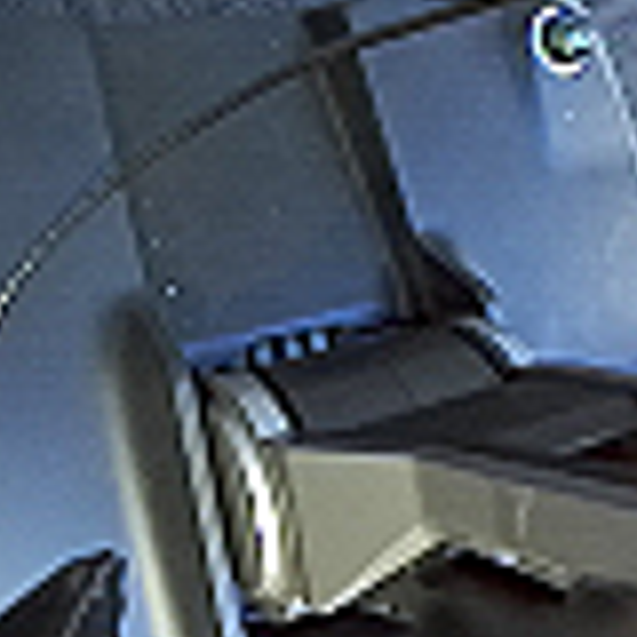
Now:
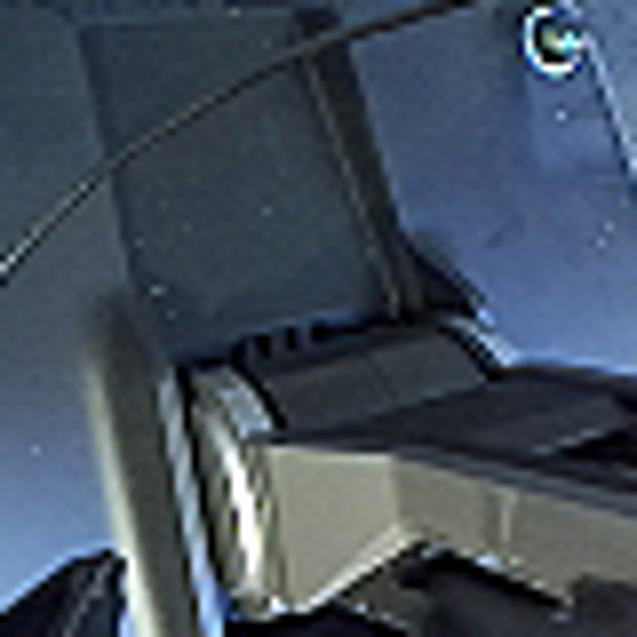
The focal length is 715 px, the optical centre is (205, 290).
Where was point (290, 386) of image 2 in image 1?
[306, 386]
